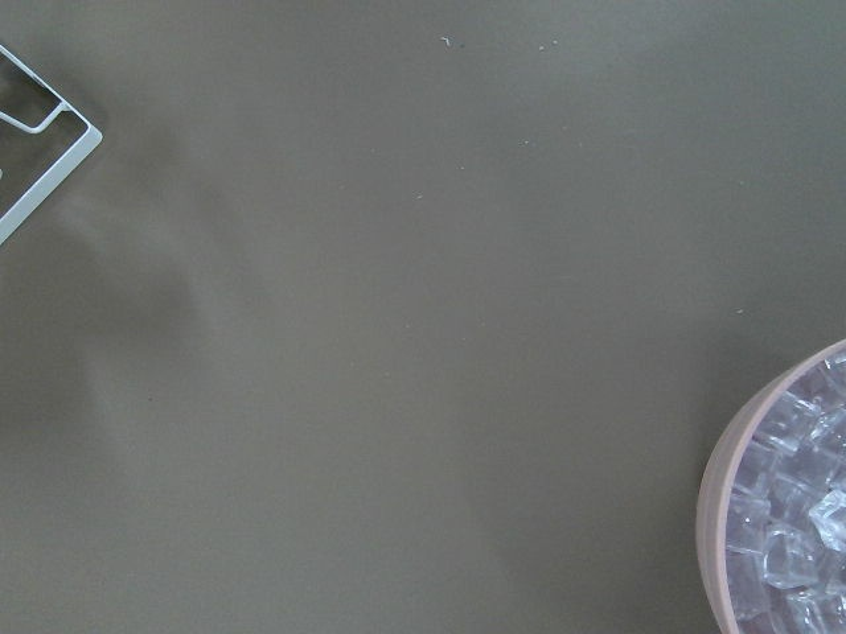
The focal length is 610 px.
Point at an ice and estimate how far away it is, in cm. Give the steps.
Location: (791, 554)
Endpoints: (787, 588), (796, 530)
Span in the image = √((796 - 787)² + (588 - 530)²) = 59 px
Physical span ≈ 2.7 cm
Depth = focal length · physical span / span in the image = 610 · 2.7 / 59 = 27.9 cm
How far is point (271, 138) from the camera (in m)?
0.381
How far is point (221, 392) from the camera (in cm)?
35.8
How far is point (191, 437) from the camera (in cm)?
35.4
